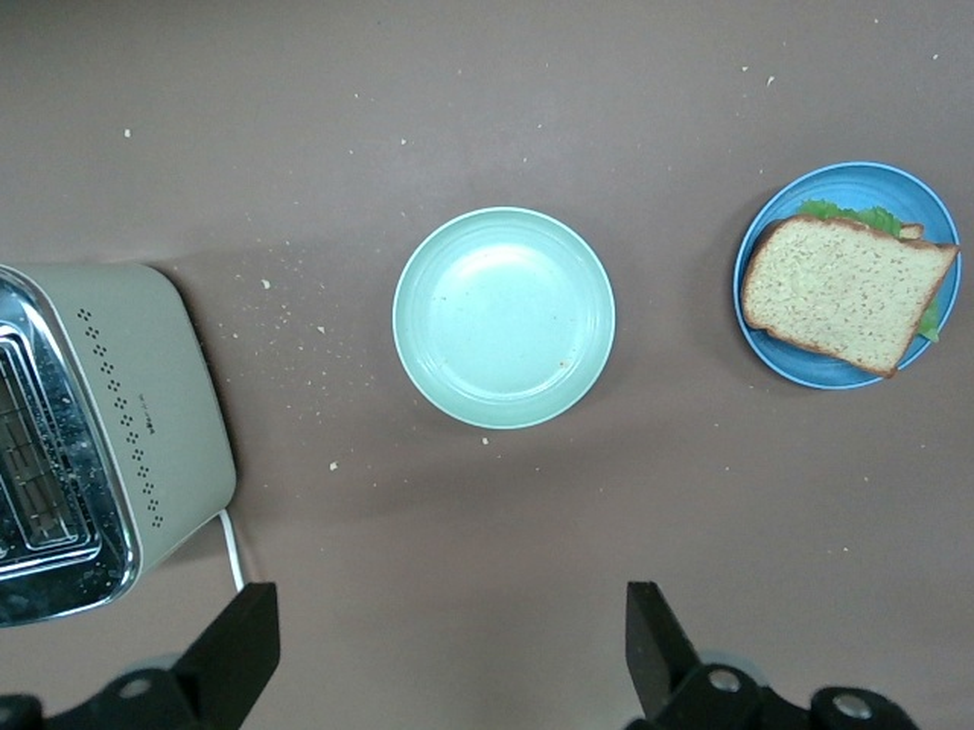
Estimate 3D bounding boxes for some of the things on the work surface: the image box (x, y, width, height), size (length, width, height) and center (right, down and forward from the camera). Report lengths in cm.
1. blue plate: [393, 208, 222, 221]; [19.2, 19.2, 1.9]; [1.5, -4.1, 53.9] cm

